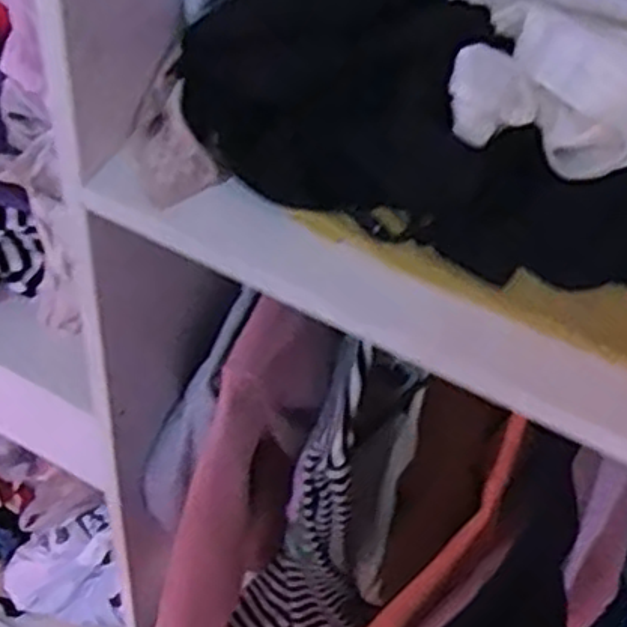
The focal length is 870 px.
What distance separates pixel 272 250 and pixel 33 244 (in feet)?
1.11

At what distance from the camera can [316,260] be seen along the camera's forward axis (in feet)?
1.71

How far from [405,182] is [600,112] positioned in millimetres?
104

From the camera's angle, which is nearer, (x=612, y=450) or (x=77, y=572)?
(x=612, y=450)

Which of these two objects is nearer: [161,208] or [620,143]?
[620,143]

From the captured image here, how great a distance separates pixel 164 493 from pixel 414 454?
0.955 ft

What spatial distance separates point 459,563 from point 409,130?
1.390ft

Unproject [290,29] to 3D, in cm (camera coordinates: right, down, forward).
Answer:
(-1.4, -15.0, 50.3)

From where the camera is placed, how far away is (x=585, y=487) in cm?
102.7

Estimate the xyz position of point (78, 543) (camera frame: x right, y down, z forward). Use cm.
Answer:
(-36.0, 35.1, 128.1)

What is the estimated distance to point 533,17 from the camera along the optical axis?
50.5cm

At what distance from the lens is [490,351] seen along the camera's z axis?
49.9 cm

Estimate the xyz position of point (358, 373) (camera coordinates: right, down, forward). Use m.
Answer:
(0.035, 0.049, 0.700)

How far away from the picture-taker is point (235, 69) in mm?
509

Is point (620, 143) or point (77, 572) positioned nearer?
point (620, 143)

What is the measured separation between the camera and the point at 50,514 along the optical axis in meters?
1.27

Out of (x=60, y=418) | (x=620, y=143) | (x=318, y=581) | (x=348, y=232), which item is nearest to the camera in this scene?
(x=620, y=143)

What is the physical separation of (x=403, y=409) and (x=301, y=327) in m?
0.12

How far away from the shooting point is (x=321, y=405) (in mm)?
826

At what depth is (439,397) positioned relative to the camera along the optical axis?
30.01 inches

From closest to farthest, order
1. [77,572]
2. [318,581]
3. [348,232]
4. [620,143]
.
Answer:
1. [620,143]
2. [348,232]
3. [318,581]
4. [77,572]

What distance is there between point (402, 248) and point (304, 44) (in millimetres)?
122

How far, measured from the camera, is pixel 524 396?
1.599 ft
